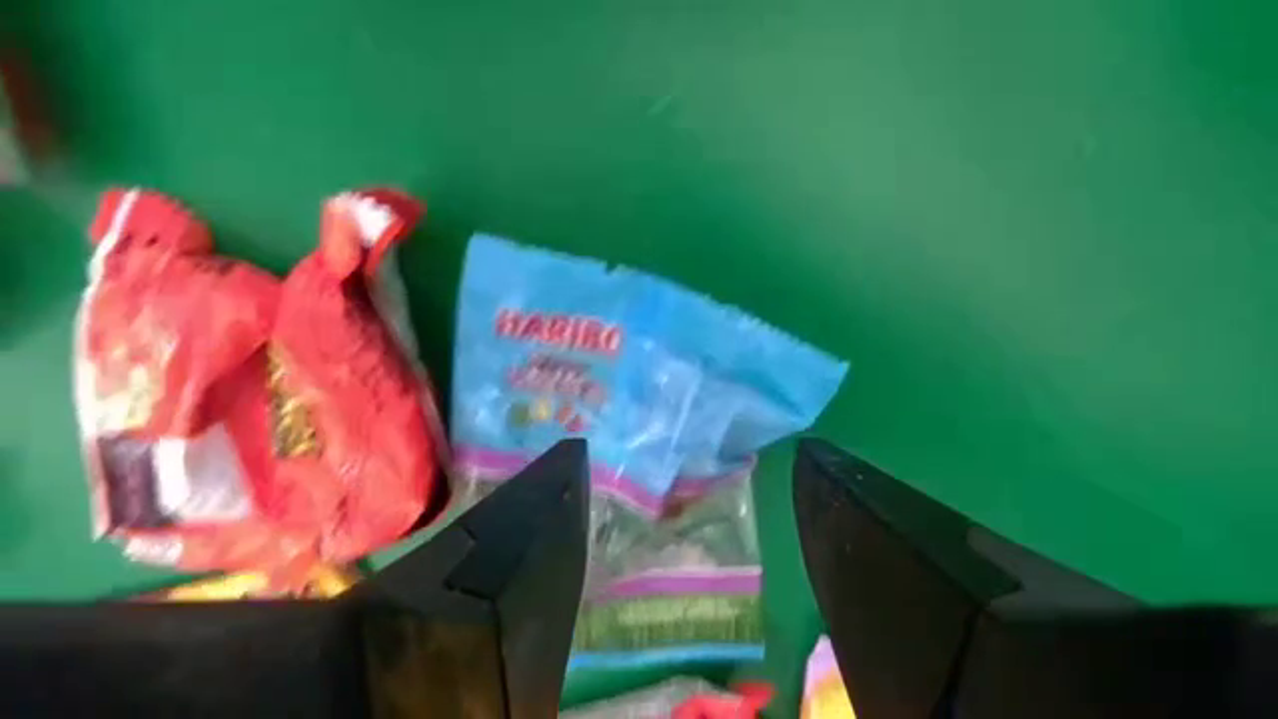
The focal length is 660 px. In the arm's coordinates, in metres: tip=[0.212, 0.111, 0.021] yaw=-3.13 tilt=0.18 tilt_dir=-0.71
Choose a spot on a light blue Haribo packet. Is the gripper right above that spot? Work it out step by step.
Light blue Haribo packet: pixel (630, 432)
Spot straight below the gripper: (705, 431)
Gap right in the picture: about -0.015 m
Gap up in the picture: about -0.001 m
Picture right, in the arm's axes = (cos(yaw), sin(yaw)) = (cos(-3.13), sin(-3.13)) = (-1.000, -0.012)
Picture up, in the arm's axes = (-sin(yaw), cos(yaw)) = (0.012, -1.000)
Move = gap right * picture right + gap up * picture up = -0.015 * (-1.000, -0.012) + (-0.001) * (0.012, -1.000) = (0.015, 0.001) m
Goal = tip + move = (0.212, 0.111) + (0.015, 0.001) = (0.227, 0.112) m
Length of the move = sqrt(0.015^2 + 0.001^2) = 0.015 m
Lined up (within 0.02 m)? 0.015 < 0.02, so yes
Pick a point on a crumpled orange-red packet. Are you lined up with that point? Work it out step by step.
Crumpled orange-red packet: pixel (250, 400)
Spot straight below the gripper: (705, 431)
Gap right in the picture: about -0.091 m
Gap up in the picture: about 0.004 m
Picture right, in the arm's axes = (cos(yaw), sin(yaw)) = (cos(-3.13), sin(-3.13)) = (-1.000, -0.012)
Picture up, in the arm's axes = (-sin(yaw), cos(yaw)) = (0.012, -1.000)
Move = gap right * picture right + gap up * picture up = -0.091 * (-1.000, -0.012) + 0.004 * (0.012, -1.000) = (0.091, -0.003) m
Goal = tip + move = (0.212, 0.111) + (0.091, -0.003) = (0.303, 0.108) m
Length of the move = sqrt(0.091^2 + (-0.003)^2) = 0.091 m
Lined up (within 0.02 m)? 0.091 >= 0.02, so no
